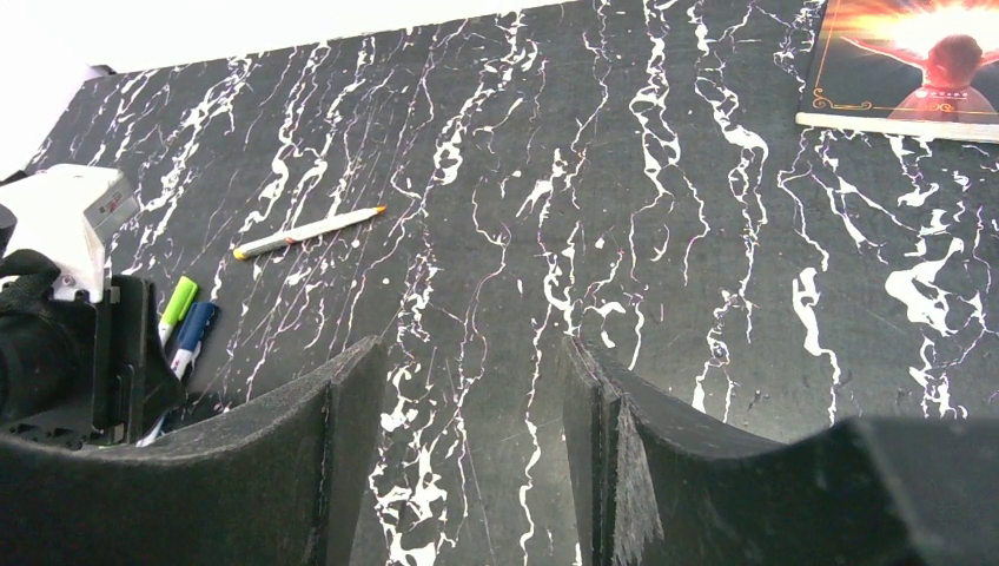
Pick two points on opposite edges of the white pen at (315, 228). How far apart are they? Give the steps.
True size ≈ 13.4 cm
Edge pixels: (233, 255), (384, 207)
Size in pixels = √((384 − 233)² + (255 − 207)²) = 158 px
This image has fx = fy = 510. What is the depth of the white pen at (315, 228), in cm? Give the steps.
Distance from the camera = focal length × true size ÷ size in pixels = 510 × 13.4 ÷ 158 = 43.3 cm
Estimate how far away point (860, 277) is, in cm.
27.9
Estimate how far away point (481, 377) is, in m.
0.32
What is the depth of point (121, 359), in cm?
29.0
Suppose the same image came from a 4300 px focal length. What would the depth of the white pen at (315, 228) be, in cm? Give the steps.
Distance from the camera = focal length × true size ÷ size in pixels = 4300 × 13.4 ÷ 158 = 364.7 cm
